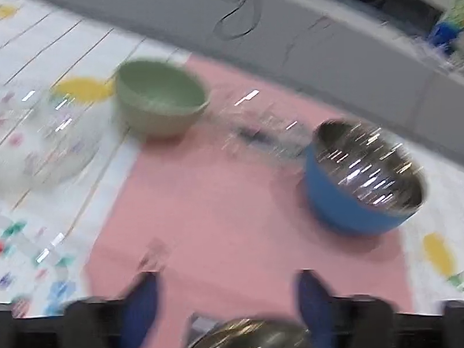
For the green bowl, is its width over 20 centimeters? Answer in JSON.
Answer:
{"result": false}
